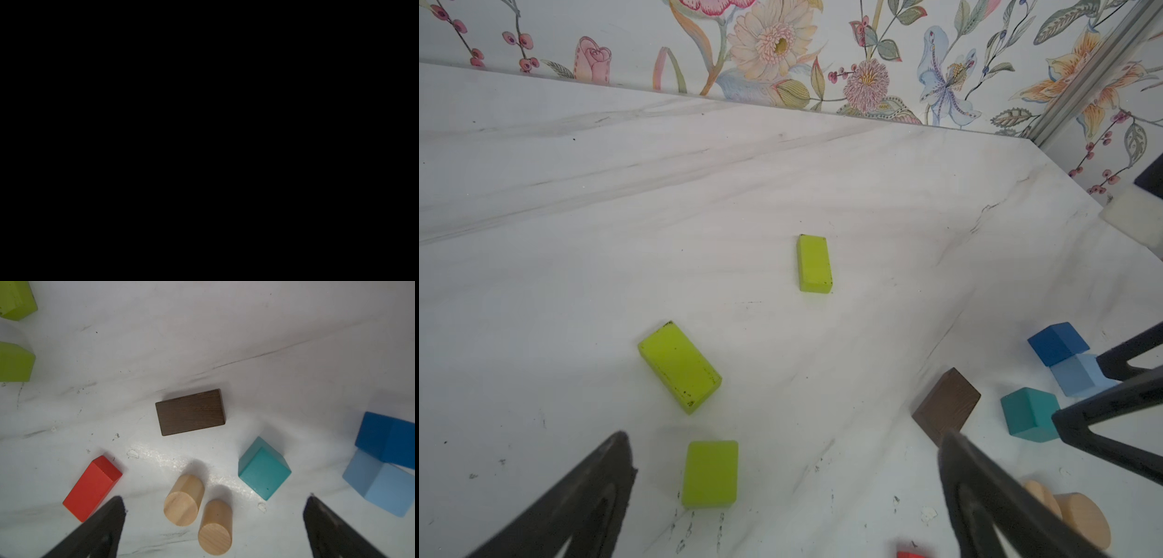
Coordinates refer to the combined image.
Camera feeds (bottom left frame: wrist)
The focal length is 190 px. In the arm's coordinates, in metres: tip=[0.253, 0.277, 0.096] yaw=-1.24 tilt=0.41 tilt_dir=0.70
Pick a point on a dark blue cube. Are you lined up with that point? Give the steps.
Dark blue cube: pixel (397, 441)
Spot straight below the gripper: (225, 449)
Gap right in the image ~ 0.123 m
Gap up in the image ~ 0.021 m
Image right, in the arm's axes = (cos(yaw), sin(yaw)) = (cos(-1.24), sin(-1.24)) = (0.325, -0.946)
Image up, in the arm's axes = (-sin(yaw), cos(yaw)) = (0.946, 0.325)
Move = gap right * image right + gap up * image up = 0.123 * (0.325, -0.946) + 0.021 * (0.946, 0.325) = (0.060, -0.110) m
Target = tip + move = (0.253, 0.277) + (0.060, -0.110) = (0.313, 0.167) m
Length of the move = sqrt(0.060**2 + (-0.110)**2) = 0.125 m
Lined up (within 0.02 m)? 0.125 >= 0.02, so no
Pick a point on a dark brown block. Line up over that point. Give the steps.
Dark brown block: pixel (189, 411)
Spot straight below the gripper: (225, 449)
Gap right in the image ~ -0.030 m
Gap up in the image ~ 0.036 m
Image right, in the arm's axes = (cos(yaw), sin(yaw)) = (cos(-1.24), sin(-1.24)) = (0.325, -0.946)
Image up, in the arm's axes = (-sin(yaw), cos(yaw)) = (0.946, 0.325)
Move = gap right * image right + gap up * image up = -0.030 * (0.325, -0.946) + 0.036 * (0.946, 0.325) = (0.024, 0.040) m
Target = tip + move = (0.253, 0.277) + (0.024, 0.040) = (0.277, 0.317) m
Length of the move = sqrt(0.024**2 + 0.040**2) = 0.047 m
Lined up to begin with (within 0.02 m)? 0.047 >= 0.02, so no
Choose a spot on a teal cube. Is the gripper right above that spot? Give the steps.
Teal cube: pixel (264, 468)
Spot straight below the gripper: (225, 449)
Gap right in the image ~ 0.033 m
Gap up in the image ~ -0.003 m
Image right, in the arm's axes = (cos(yaw), sin(yaw)) = (cos(-1.24), sin(-1.24)) = (0.325, -0.946)
Image up, in the arm's axes = (-sin(yaw), cos(yaw)) = (0.946, 0.325)
Move = gap right * image right + gap up * image up = 0.033 * (0.325, -0.946) + (-0.003) * (0.946, 0.325) = (0.008, -0.032) m
Target = tip + move = (0.253, 0.277) + (0.008, -0.032) = (0.261, 0.245) m
Length of the move = sqrt(0.008**2 + (-0.032)**2) = 0.033 m
Lined up (within 0.02 m)? 0.033 >= 0.02, so no
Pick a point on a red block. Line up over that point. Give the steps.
Red block: pixel (91, 488)
Spot straight below the gripper: (225, 449)
Gap right in the image ~ -0.133 m
Gap up in the image ~ -0.038 m
Image right, in the arm's axes = (cos(yaw), sin(yaw)) = (cos(-1.24), sin(-1.24)) = (0.325, -0.946)
Image up, in the arm's axes = (-sin(yaw), cos(yaw)) = (0.946, 0.325)
Move = gap right * image right + gap up * image up = -0.133 * (0.325, -0.946) + (-0.038) * (0.946, 0.325) = (-0.079, 0.113) m
Target = tip + move = (0.253, 0.277) + (-0.079, 0.113) = (0.174, 0.390) m
Length of the move = sqrt((-0.079)**2 + 0.113**2) = 0.138 m
Lined up to begin with (within 0.02 m)? 0.138 >= 0.02, so no
